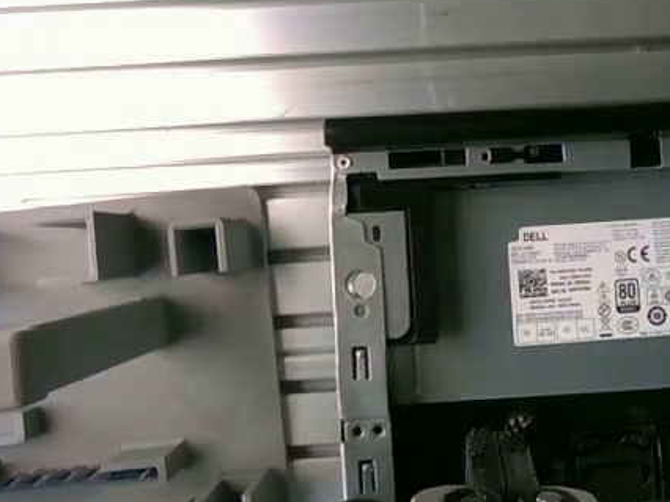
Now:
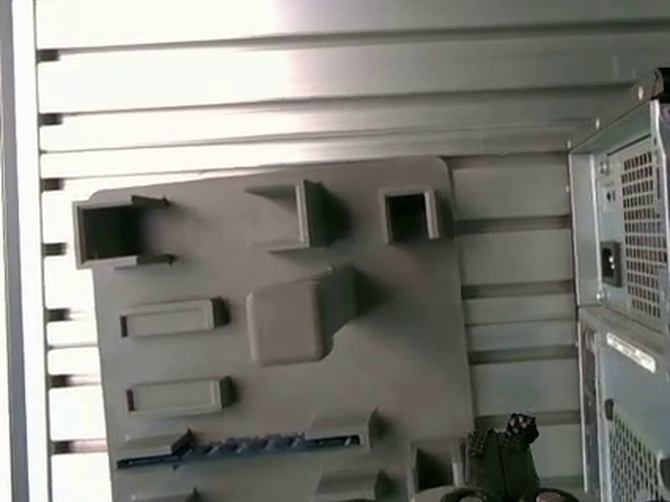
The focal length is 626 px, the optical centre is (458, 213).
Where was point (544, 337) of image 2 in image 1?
hidden
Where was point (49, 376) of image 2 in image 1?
out of view
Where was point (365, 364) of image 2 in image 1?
[175, 394]
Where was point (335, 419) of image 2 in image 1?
[140, 450]
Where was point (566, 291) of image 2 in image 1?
hidden
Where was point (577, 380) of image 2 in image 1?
hidden
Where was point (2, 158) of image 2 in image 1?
out of view
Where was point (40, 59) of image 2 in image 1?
out of view
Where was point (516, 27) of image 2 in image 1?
[331, 55]
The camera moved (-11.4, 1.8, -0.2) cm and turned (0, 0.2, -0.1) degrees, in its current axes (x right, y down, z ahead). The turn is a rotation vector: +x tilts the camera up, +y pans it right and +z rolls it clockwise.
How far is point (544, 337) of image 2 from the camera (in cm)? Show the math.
Same point in image 1: hidden, so can't triangulate
Depth ≈ 38.0 cm
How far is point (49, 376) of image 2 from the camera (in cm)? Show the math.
Same point in image 1: out of view, so can't triangulate
Depth ≈ 37.4 cm
